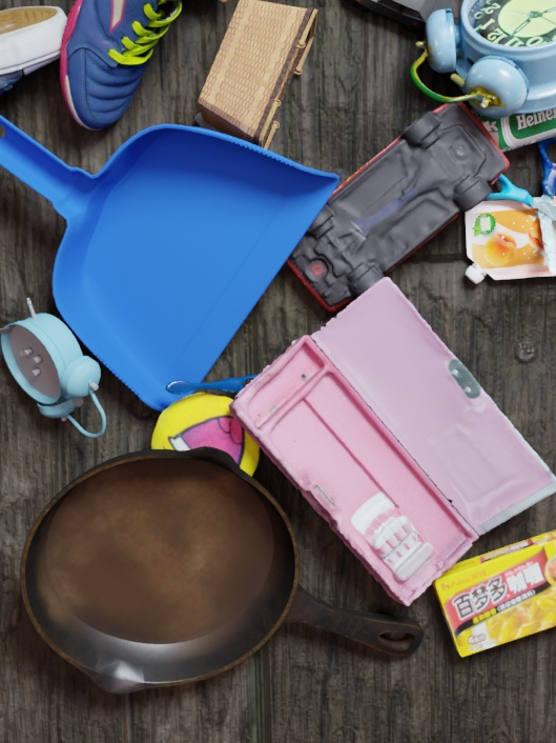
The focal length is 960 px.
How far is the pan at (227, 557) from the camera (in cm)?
82.3
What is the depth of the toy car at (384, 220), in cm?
78.3
